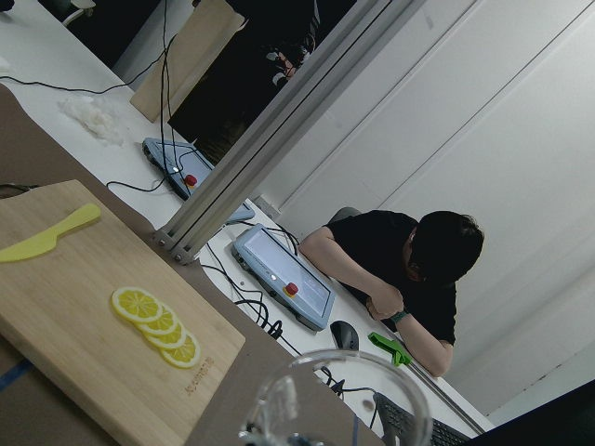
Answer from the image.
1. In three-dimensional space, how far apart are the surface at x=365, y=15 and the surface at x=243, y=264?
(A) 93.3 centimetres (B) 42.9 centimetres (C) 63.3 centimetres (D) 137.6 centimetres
C
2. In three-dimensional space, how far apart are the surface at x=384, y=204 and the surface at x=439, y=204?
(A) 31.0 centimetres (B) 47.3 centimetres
A
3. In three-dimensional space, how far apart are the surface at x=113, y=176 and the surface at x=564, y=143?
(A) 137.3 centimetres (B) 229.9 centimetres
B
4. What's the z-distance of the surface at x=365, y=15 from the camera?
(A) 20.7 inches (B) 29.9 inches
A
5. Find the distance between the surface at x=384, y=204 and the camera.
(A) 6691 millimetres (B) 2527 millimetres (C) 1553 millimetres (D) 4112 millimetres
B
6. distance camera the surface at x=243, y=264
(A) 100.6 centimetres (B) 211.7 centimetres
A
